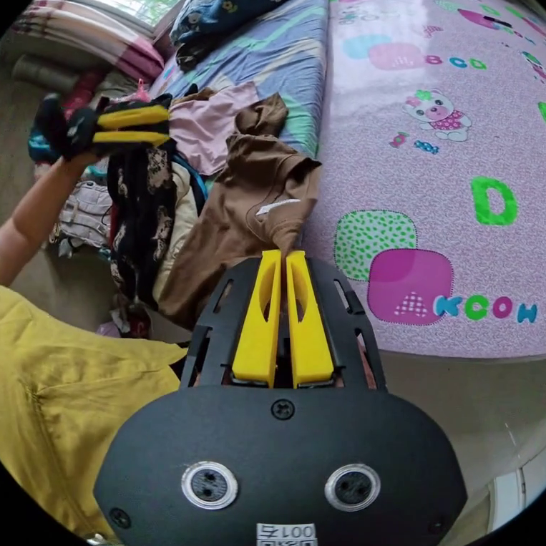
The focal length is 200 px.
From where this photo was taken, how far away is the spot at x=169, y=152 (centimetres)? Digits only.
50.3
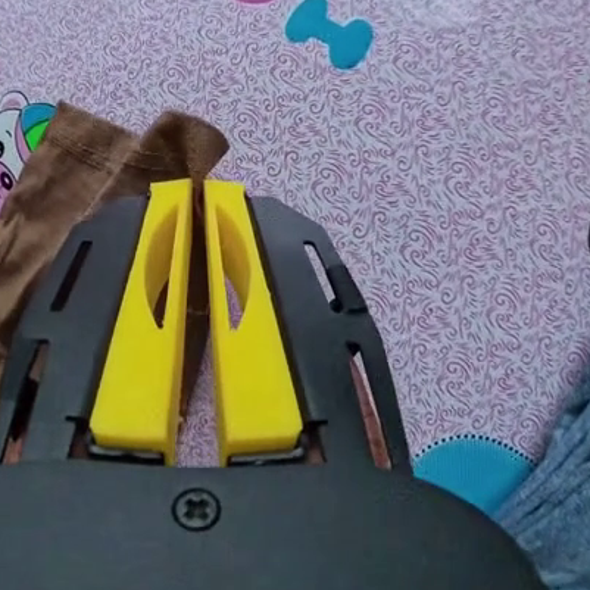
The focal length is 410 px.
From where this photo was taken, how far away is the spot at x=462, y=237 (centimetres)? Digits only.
22.7
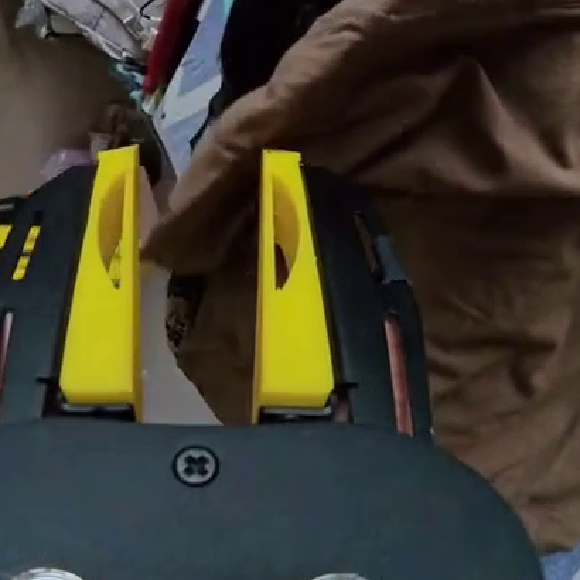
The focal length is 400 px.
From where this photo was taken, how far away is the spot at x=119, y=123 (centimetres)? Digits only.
225.2
